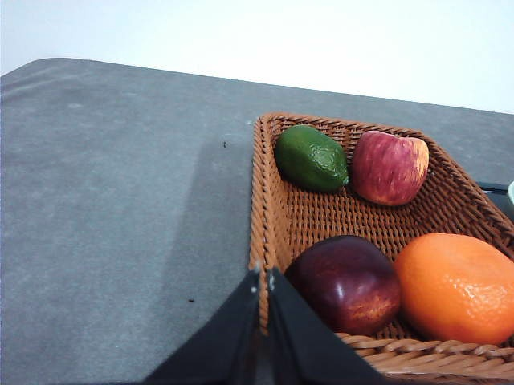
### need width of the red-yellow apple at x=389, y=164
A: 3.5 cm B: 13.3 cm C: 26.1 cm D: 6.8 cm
D

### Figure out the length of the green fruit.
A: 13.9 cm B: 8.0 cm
B

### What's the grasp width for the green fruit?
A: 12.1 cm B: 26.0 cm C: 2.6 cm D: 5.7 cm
D

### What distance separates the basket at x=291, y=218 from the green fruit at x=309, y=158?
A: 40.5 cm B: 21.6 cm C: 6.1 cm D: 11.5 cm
C

